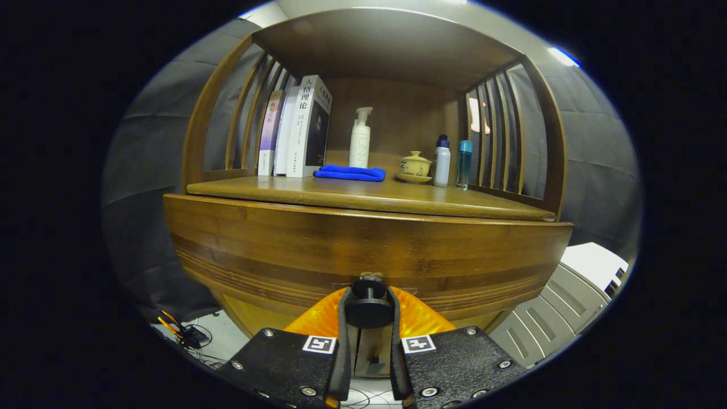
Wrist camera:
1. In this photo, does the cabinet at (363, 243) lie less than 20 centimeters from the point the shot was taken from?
yes
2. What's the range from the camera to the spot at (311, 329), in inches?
The camera is 3.1 inches from the spot at (311, 329).
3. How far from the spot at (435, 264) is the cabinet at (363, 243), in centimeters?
It comes to 6.7 centimeters.
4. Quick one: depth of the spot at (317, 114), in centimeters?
Maybe 35.0 centimeters.
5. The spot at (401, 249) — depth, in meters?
0.147 meters, roughly.
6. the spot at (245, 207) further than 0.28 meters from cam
no
